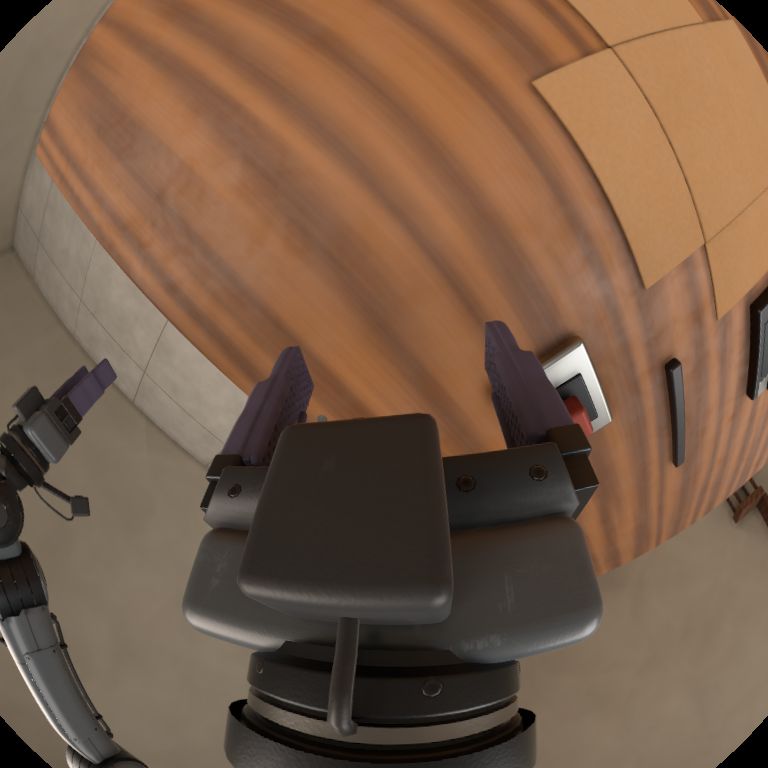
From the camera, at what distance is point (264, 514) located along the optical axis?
43 mm

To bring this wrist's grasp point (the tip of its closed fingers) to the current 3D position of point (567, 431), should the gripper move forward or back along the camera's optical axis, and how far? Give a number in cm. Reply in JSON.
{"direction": "back", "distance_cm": 7.7}

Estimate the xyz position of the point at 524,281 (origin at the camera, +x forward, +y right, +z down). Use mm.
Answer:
(194, 100, -73)

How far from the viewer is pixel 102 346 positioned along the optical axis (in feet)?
3.98

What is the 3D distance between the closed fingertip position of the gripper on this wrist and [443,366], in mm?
92

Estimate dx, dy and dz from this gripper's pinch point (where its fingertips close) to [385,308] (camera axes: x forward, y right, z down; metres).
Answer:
(0.059, -0.004, -0.040)

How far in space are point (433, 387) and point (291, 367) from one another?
0.14 meters

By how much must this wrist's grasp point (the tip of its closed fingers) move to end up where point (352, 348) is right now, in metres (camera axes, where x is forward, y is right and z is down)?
(0.079, -0.030, -0.013)

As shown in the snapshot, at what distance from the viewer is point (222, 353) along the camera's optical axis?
24.9 cm

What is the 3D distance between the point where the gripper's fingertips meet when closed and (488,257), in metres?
0.10

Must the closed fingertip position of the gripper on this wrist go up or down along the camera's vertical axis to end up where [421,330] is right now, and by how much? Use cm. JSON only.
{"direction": "up", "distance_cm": 2.5}

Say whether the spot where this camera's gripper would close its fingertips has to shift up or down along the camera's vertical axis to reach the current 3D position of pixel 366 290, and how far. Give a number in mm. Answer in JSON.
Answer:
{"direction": "up", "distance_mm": 51}

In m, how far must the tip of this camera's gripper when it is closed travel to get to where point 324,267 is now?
0.09

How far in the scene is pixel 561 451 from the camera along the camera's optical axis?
76 millimetres

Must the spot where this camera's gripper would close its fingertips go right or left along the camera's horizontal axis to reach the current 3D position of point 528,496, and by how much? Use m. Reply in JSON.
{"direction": "right", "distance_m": 0.027}

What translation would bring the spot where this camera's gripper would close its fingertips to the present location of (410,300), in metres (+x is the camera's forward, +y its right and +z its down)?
(0.054, 0.014, -0.044)

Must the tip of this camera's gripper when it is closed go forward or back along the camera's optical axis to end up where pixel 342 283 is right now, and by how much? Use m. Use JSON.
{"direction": "forward", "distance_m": 0.051}

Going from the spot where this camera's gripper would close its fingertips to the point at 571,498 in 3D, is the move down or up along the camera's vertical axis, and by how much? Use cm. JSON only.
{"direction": "down", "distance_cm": 4.0}

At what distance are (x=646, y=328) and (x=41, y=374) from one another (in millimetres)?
2276

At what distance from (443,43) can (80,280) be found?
1914 millimetres
